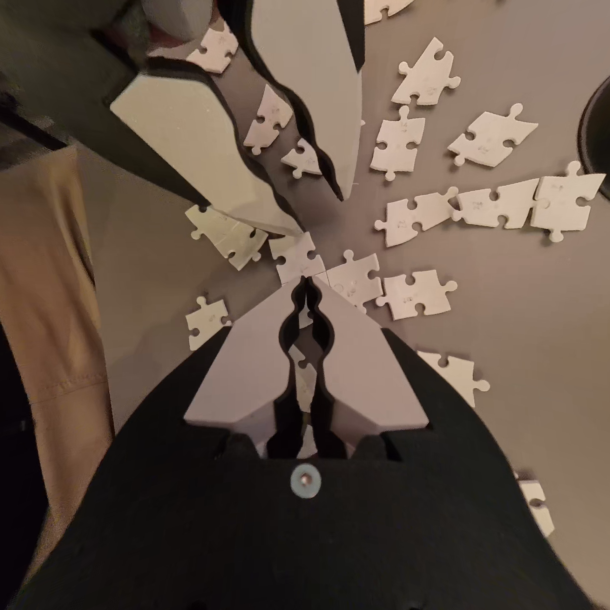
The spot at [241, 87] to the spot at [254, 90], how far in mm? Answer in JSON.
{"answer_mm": 9}

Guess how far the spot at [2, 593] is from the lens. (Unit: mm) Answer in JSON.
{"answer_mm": 173}

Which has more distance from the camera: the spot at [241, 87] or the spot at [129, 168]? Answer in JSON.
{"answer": "spot at [241, 87]"}

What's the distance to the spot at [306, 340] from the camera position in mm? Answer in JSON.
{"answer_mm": 154}

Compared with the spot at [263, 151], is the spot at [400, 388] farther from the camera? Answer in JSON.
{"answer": false}

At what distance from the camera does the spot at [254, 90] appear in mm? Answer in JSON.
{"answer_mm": 169}

